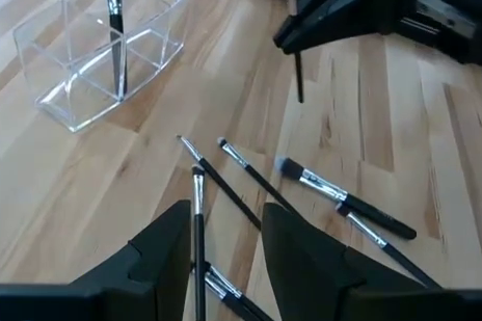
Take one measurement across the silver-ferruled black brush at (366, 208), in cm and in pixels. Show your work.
True size ~ 14.5 cm
Edge pixels: (275, 161), (416, 235)
Apparent size = sqrt((416 - 275)**2 + (235 - 161)**2) = 159 px
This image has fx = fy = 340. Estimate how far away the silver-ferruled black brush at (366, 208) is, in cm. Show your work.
Depth = focal length * true size / apparent size = 340 * 14.5 / 159 = 31.0 cm
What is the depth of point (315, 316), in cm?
7.1
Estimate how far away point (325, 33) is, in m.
0.242
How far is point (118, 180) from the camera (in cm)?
28.5
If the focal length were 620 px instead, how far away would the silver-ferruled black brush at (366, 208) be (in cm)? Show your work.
Depth = focal length * true size / apparent size = 620 * 14.5 / 159 = 56.5 cm
